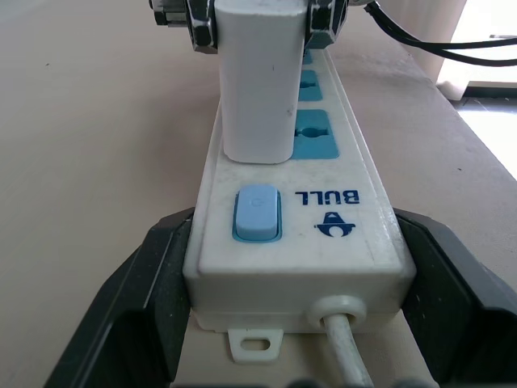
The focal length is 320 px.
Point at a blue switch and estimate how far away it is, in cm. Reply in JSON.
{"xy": [257, 209], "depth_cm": 8.6}
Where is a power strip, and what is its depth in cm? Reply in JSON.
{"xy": [340, 259], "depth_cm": 7.8}
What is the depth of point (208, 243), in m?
0.081
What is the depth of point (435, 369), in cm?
7.0
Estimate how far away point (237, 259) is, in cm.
7.8
